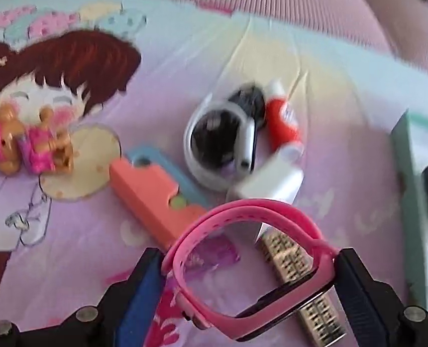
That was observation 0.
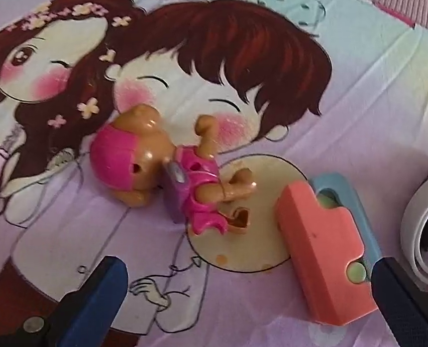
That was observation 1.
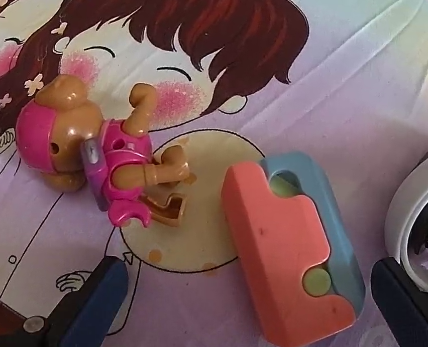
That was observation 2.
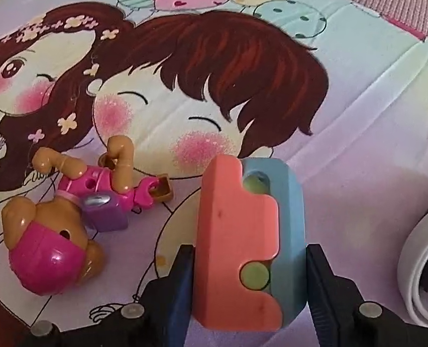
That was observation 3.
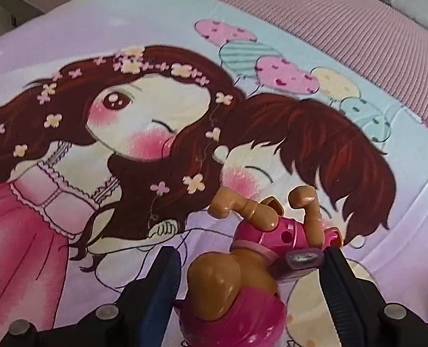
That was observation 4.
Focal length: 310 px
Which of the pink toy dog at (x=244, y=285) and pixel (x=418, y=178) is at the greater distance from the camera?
pixel (x=418, y=178)

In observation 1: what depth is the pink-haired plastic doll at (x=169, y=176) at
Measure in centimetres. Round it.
13 cm

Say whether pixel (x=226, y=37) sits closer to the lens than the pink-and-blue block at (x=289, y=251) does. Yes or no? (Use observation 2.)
no

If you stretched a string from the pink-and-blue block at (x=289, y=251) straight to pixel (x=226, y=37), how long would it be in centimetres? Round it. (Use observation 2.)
12 cm

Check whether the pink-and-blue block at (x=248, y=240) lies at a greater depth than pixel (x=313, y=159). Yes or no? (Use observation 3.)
no

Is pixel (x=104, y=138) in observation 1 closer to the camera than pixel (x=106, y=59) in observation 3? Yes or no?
yes

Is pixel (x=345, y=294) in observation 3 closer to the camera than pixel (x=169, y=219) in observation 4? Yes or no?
yes

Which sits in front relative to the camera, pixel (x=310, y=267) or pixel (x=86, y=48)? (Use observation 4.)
pixel (x=310, y=267)

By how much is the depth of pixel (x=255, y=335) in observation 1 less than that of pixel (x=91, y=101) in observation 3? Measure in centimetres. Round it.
5 cm

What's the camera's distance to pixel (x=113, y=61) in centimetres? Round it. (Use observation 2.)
15 cm

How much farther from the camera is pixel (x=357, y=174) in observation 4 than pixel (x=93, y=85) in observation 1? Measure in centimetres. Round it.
4 cm

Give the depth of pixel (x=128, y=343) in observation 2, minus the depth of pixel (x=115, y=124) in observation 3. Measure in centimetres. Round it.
-6 cm

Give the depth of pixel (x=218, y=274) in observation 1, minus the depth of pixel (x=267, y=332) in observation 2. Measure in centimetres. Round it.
4 cm

